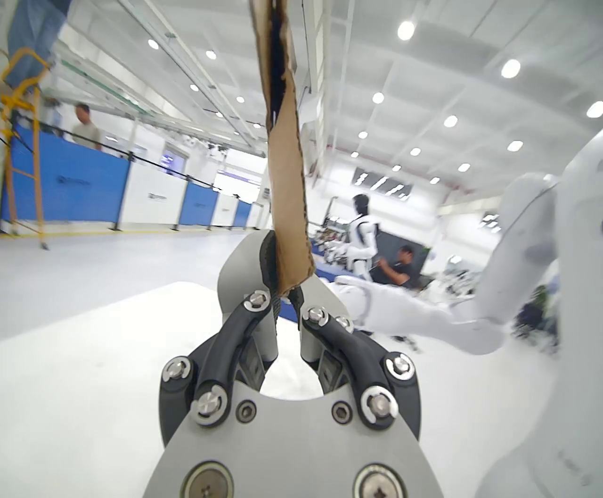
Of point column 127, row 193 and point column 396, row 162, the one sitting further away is point column 396, row 162.
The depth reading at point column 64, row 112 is 4.80 metres.
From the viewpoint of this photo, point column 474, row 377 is 2.36 metres away.
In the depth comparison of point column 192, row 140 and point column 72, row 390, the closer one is point column 72, row 390.
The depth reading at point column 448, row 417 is 1.57 metres.
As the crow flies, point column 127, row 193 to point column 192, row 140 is 4.46 metres.
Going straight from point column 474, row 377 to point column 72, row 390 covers 3.31 metres.
